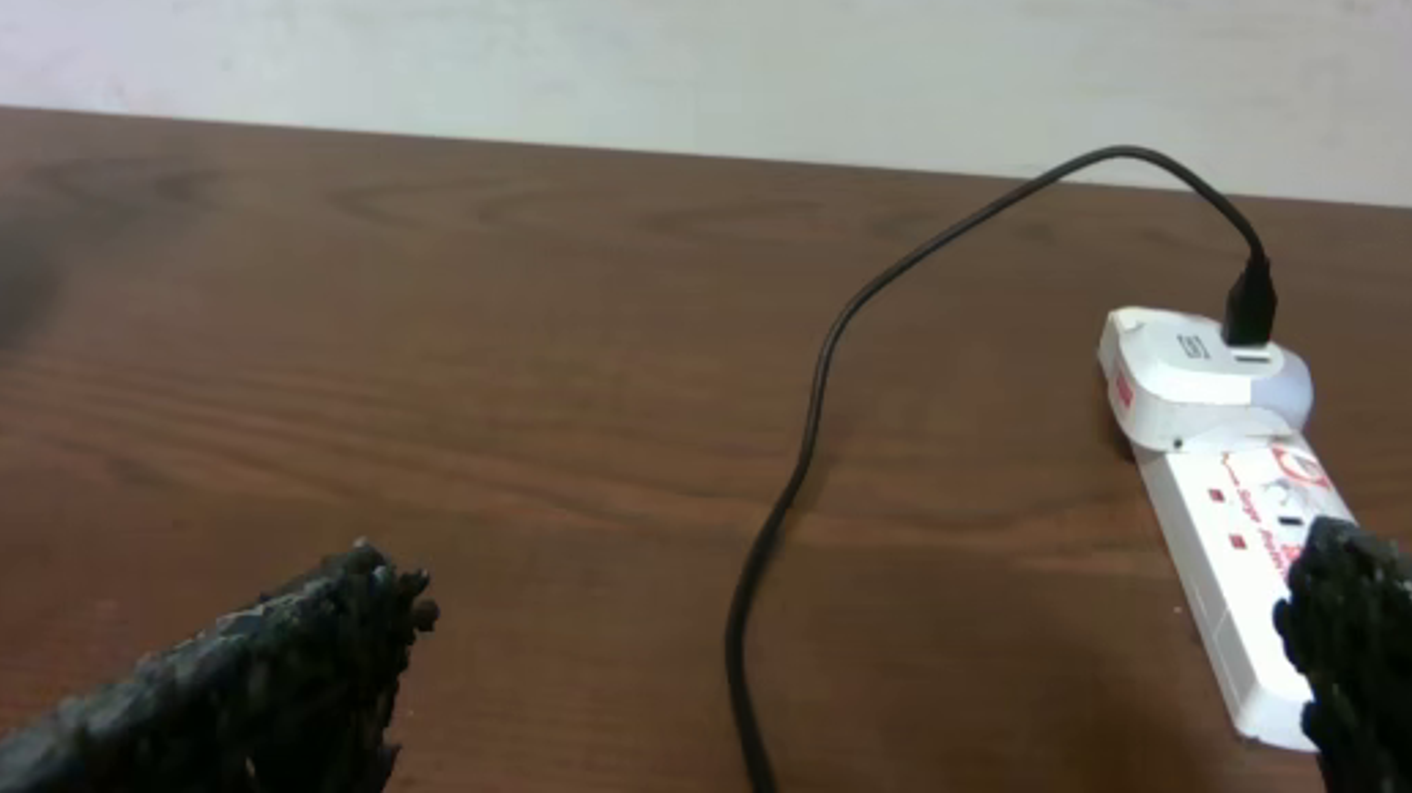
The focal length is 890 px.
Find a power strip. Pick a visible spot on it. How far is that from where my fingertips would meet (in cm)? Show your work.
Where the fingertips would meet: at (819, 622), depth ≈ 9.5 cm
Power strip: at (1208, 400), depth ≈ 31.9 cm
Ahead = object depth − fingertip depth = 31.9 − 9.5 = 22.4 cm
Right of the fingertips ≈ 14.0 cm
Down from the fingertips ≈ 0.3 cm
Distance = √(ahead² + right² + down²) = √(22.4² + 14.0² + 0.3²) = 26.4 cm
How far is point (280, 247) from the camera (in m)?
0.486
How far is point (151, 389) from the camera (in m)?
0.379
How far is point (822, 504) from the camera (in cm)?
33.7
